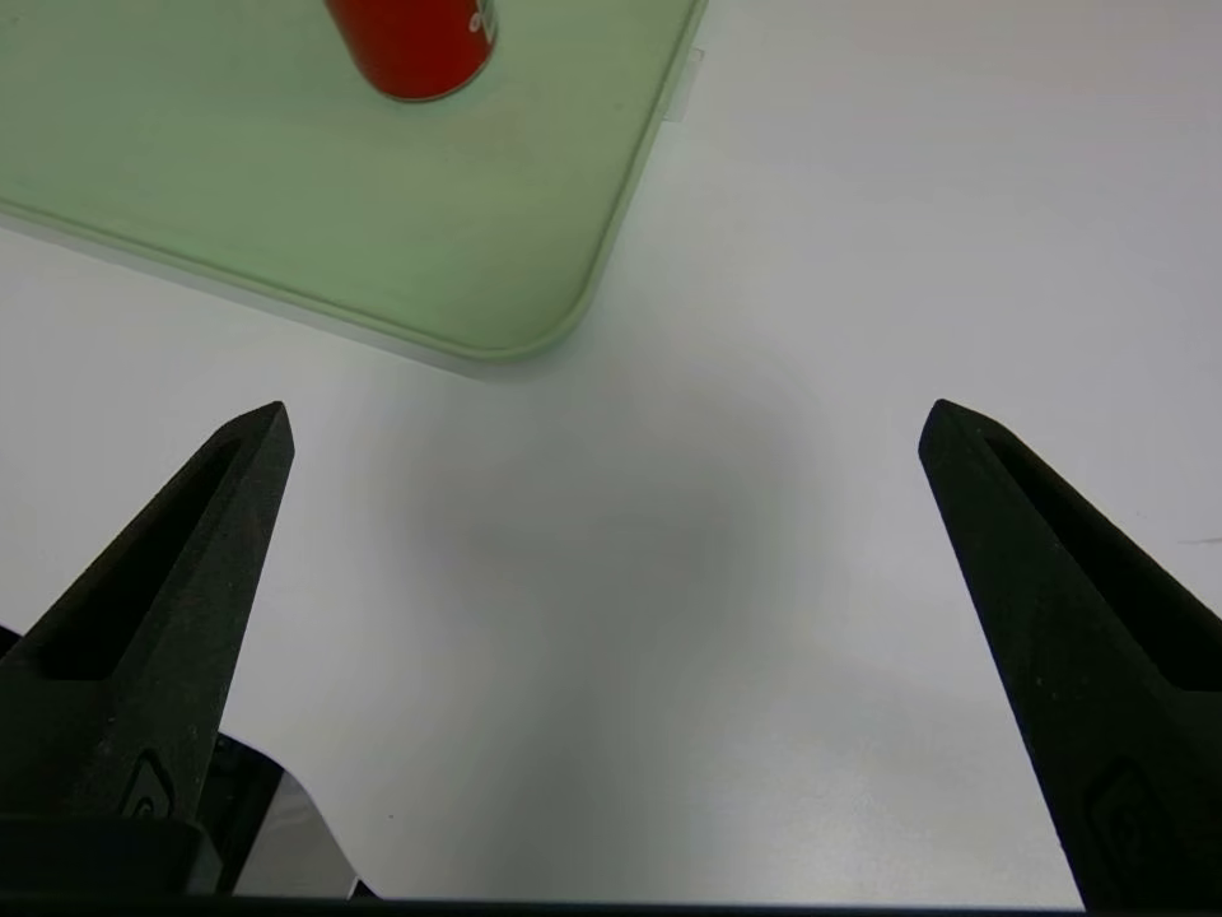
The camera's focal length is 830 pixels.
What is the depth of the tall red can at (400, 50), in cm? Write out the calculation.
True size ≈ 5.0 cm
Edge pixels: (350, 50), (490, 50)
Size in pixels = 490 − 350 = 140 px
Distance from the camera = focal length × true size ÷ size in pixels = 830 × 5.0 ÷ 140 = 29.6 cm
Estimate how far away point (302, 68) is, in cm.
32.3
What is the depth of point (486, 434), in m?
0.279
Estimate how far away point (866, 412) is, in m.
0.258
